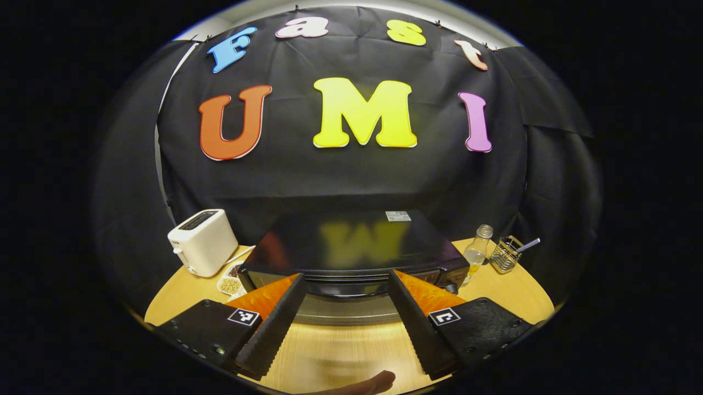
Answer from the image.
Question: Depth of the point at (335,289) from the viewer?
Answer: It's about 6.6 inches away.

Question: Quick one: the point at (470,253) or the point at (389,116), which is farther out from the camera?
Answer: The point at (389,116), by depth.

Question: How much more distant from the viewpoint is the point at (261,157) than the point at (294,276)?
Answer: About 13.8 inches further away.

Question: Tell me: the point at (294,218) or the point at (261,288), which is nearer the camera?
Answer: The point at (261,288) sits closer.

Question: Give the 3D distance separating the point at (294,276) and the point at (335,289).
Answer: Looks like 2.3 inches.

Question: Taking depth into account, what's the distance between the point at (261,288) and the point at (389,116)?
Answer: Straight line: 22.1 inches.

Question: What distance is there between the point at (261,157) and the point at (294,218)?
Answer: ~11.6 inches

